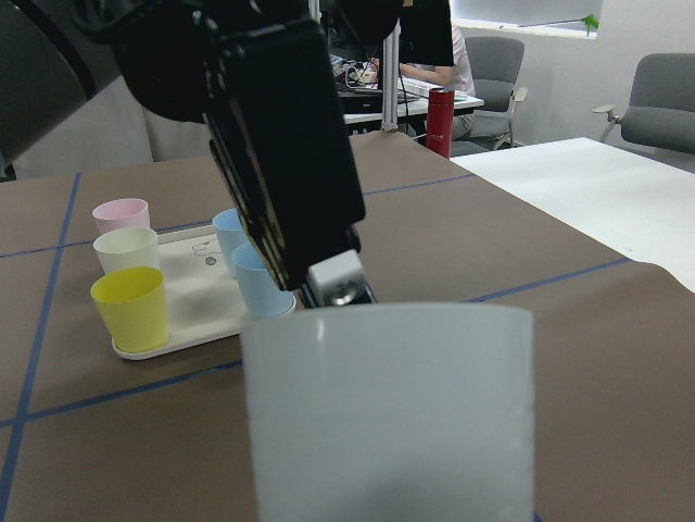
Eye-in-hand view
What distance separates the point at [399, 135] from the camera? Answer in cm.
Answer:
Approx. 135.9 centimetres
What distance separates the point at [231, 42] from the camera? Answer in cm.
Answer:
Approx. 16.7 centimetres
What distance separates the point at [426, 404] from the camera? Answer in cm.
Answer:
Approx. 13.2 centimetres
